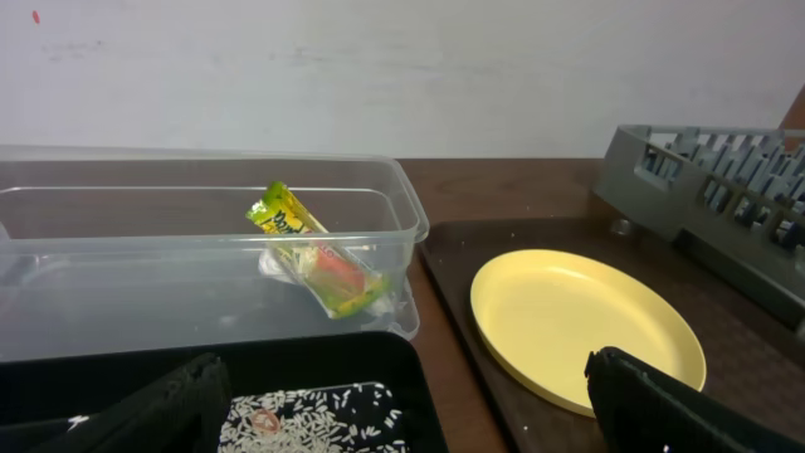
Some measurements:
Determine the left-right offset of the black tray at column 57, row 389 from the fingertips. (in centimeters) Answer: For the black tray at column 57, row 389: 19.6 centimeters to the left.
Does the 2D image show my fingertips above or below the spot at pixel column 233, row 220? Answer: In the 2D image, the fingertips are below the spot at pixel column 233, row 220.
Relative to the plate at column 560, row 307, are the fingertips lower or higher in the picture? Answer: In the picture, the fingertips appear lower than the plate at column 560, row 307.
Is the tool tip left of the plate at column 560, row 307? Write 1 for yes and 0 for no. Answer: 1
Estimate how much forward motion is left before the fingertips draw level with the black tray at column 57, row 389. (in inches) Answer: 3.7 inches.
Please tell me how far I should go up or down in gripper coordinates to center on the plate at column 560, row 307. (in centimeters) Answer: The gripper's vertical error to the plate at column 560, row 307, expressed in its own frame, is 15.5 centimeters down.
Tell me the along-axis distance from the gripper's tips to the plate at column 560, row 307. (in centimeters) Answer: 22.8 centimeters more.
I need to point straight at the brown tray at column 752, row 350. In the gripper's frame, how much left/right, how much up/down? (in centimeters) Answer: The alignment correction needed for the brown tray at column 752, row 350 in the gripper's own frame is 30.2 centimeters to the right and 17.9 centimeters down.
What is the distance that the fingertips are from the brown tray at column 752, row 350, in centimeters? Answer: 40.3 centimeters in a straight line.
